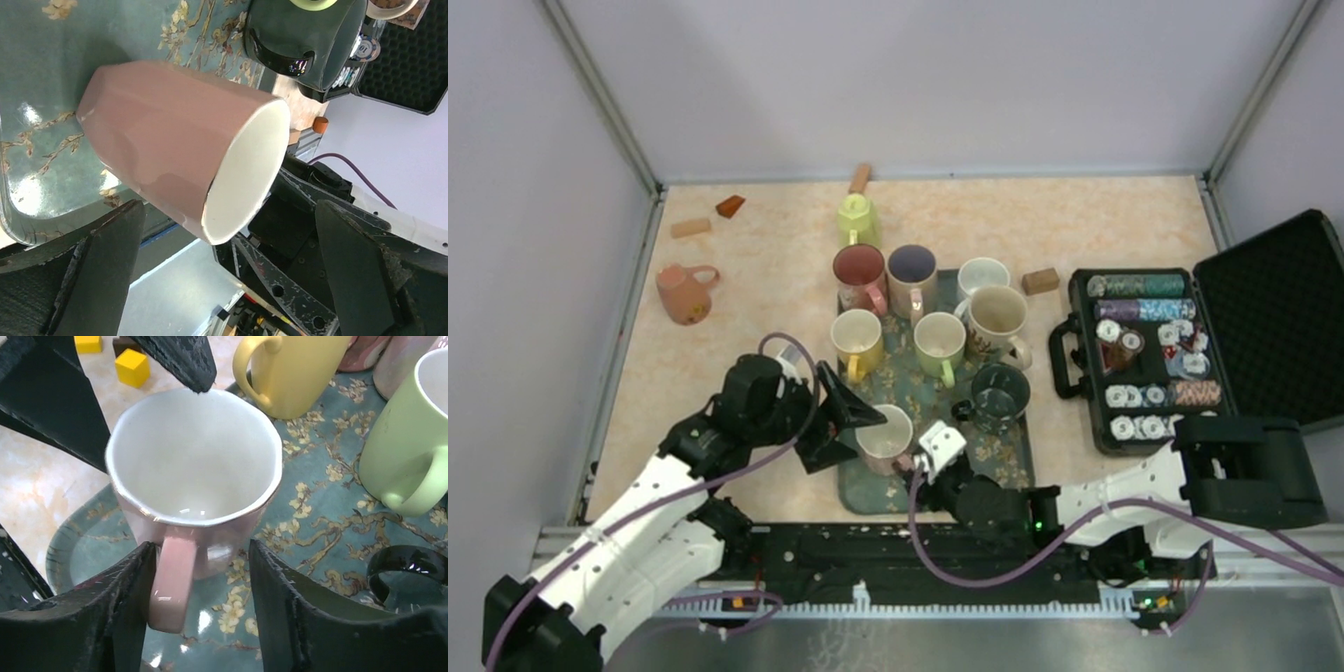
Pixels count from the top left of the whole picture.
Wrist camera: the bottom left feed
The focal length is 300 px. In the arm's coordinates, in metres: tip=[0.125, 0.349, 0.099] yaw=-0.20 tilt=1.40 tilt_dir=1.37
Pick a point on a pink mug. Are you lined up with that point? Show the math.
Pink mug: at (194, 455)
Going straight down, the gripper lands at: (203, 547)
Error right in the image ~ -0.006 m
Error up in the image ~ 0.053 m
Image right, in the arm's axes = (cos(yaw), sin(yaw)) = (cos(-0.20), sin(-0.20)) = (0.980, -0.199)
Image up, in the arm's axes = (-sin(yaw), cos(yaw)) = (0.199, 0.980)
Move = error right * image right + error up * image up = -0.006 * (0.980, -0.199) + 0.053 * (0.199, 0.980) = (0.005, 0.053) m
Target = tip + move = (0.125, 0.349) + (0.005, 0.053) = (0.130, 0.402) m
Length of the move = sqrt(0.005**2 + 0.053**2) = 0.053 m
Lined up (within 0.02 m)? 0.053 >= 0.02, so no
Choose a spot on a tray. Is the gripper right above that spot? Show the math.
Tray: at (319, 539)
Going straight down, the gripper lands at: (203, 547)
Error right in the image ~ 0.095 m
Error up in the image ~ 0.043 m
Image right, in the arm's axes = (cos(yaw), sin(yaw)) = (cos(-0.20), sin(-0.20)) = (0.980, -0.199)
Image up, in the arm's axes = (-sin(yaw), cos(yaw)) = (0.199, 0.980)
Move = error right * image right + error up * image up = 0.095 * (0.980, -0.199) + 0.043 * (0.199, 0.980) = (0.102, 0.023) m
Target = tip + move = (0.125, 0.349) + (0.102, 0.023) = (0.227, 0.372) m
Length of the move = sqrt(0.102**2 + 0.023**2) = 0.105 m
Lined up (within 0.02 m)? 0.105 >= 0.02, so no
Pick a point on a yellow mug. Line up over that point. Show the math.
Yellow mug: at (292, 371)
Going straight down, the gripper lands at: (203, 547)
Error right in the image ~ 0.071 m
Error up in the image ~ 0.160 m
Image right, in the arm's axes = (cos(yaw), sin(yaw)) = (cos(-0.20), sin(-0.20)) = (0.980, -0.199)
Image up, in the arm's axes = (-sin(yaw), cos(yaw)) = (0.199, 0.980)
Move = error right * image right + error up * image up = 0.071 * (0.980, -0.199) + 0.160 * (0.199, 0.980) = (0.101, 0.143) m
Target = tip + move = (0.125, 0.349) + (0.101, 0.143) = (0.226, 0.492) m
Length of the move = sqrt(0.101**2 + 0.143**2) = 0.175 m
Lined up already (within 0.02 m)? 0.175 >= 0.02, so no
